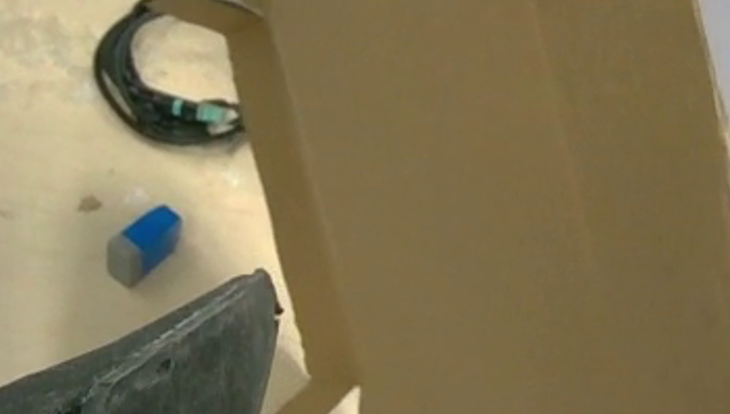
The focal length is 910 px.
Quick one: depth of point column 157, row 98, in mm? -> ~765 mm
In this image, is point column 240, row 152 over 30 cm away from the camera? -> yes
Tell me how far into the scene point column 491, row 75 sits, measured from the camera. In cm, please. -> ~23.3 cm
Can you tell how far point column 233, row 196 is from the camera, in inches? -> ~29.7 in
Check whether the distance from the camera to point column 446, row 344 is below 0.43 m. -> yes
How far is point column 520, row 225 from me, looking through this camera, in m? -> ~0.235 m
